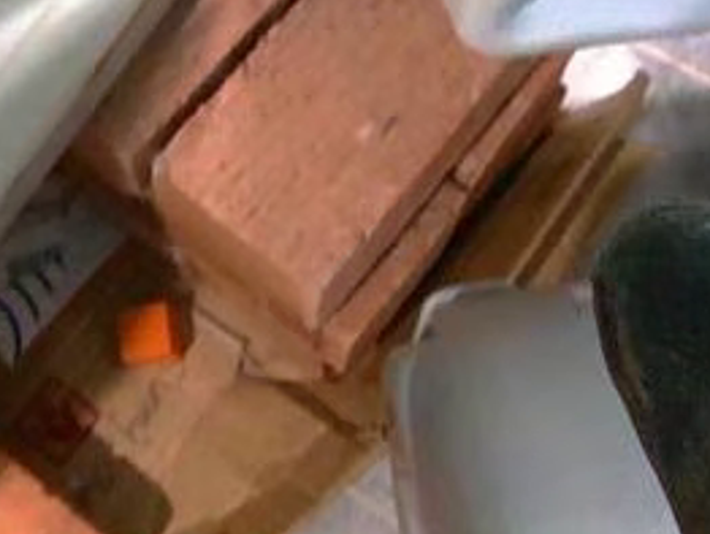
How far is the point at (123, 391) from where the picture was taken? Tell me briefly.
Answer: The point at (123, 391) is at a depth of 60.2 cm.
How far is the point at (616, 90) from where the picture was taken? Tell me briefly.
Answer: The point at (616, 90) is at a depth of 66.4 cm.
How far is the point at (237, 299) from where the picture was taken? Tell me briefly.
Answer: The point at (237, 299) is at a depth of 55.6 cm.
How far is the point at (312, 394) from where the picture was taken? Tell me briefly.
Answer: The point at (312, 394) is at a depth of 58.7 cm.
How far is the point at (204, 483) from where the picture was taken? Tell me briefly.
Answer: The point at (204, 483) is at a depth of 58.1 cm.
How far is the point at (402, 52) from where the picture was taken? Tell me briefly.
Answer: The point at (402, 52) is at a depth of 46.3 cm.
